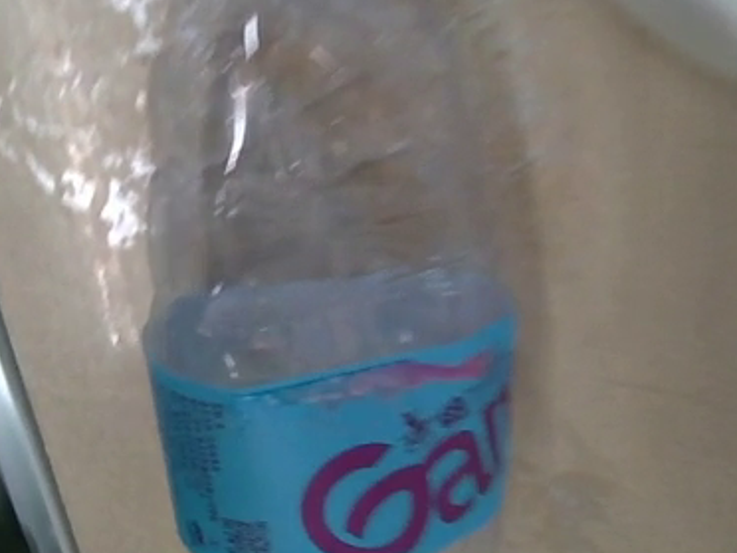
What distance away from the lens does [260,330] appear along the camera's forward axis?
0.125m

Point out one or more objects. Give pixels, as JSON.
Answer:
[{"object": "clear bottle", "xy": [337, 248]}]

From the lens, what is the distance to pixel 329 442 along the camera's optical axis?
12.9cm

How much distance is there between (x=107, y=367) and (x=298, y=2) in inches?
3.63

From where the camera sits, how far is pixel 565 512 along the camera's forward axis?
19.5cm

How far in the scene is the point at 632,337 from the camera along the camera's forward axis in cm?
18.2

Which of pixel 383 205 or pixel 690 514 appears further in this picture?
pixel 690 514

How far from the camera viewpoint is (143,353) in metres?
0.178

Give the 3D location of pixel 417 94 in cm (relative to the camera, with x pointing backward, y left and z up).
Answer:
(-16.1, -1.0, 3.8)

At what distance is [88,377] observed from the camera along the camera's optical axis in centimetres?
17.9

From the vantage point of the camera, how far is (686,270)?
0.582ft

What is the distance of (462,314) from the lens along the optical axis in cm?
14.5

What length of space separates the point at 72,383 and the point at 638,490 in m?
0.138

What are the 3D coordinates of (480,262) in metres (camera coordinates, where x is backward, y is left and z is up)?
(-0.174, -0.025, 0.003)

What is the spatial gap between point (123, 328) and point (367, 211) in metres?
0.062

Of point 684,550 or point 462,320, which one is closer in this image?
point 462,320

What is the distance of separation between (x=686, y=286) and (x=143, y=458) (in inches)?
5.20

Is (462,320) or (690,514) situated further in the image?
(690,514)
